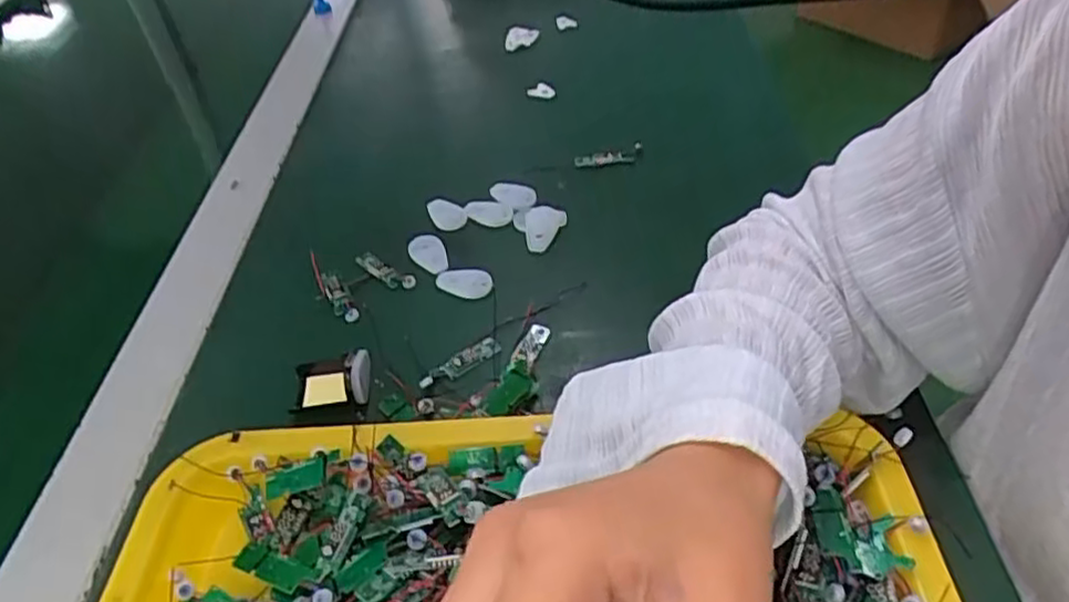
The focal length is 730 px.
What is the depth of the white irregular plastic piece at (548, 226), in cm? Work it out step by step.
Endpoints: (542, 205), (542, 253)
Physical span: about 3.2 cm
Span in pixels = 253 - 205 = 48 px
Depth = focal length * physical span / span in pixels = 730 * 3.2 / 48 = 48.7 cm
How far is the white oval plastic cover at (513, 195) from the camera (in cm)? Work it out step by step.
Endpoints: (489, 191), (537, 201)
Physical span: about 3.5 cm
Span in pixels = sqrt((537 - 489)^2 + (201 - 191)^2) = 49 px
Depth = focal length * physical span / span in pixels = 730 * 3.5 / 49 = 52.1 cm
